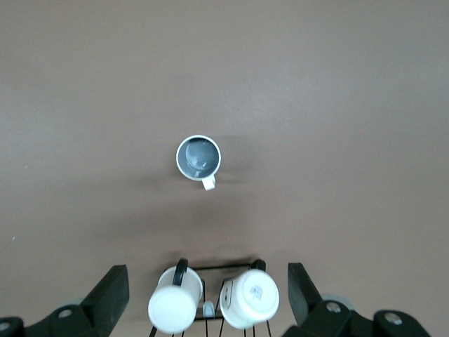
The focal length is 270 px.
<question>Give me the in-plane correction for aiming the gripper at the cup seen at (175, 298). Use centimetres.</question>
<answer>Jog 7.7cm left and 20.6cm down.</answer>
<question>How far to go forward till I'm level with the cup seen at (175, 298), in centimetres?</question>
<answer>29.7cm ahead.</answer>
